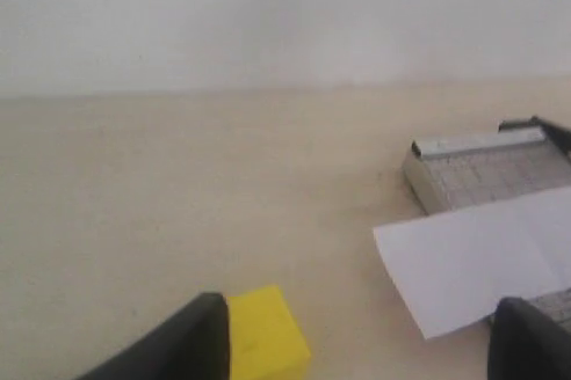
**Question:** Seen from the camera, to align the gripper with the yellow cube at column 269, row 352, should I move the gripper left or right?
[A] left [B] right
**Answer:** [A] left

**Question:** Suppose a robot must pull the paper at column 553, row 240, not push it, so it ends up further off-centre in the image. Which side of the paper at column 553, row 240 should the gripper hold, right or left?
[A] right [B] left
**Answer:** [A] right

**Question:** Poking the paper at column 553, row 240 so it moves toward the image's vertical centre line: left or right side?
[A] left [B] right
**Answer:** [B] right

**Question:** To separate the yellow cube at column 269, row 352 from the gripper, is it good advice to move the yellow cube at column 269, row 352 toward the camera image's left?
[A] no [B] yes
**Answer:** [B] yes

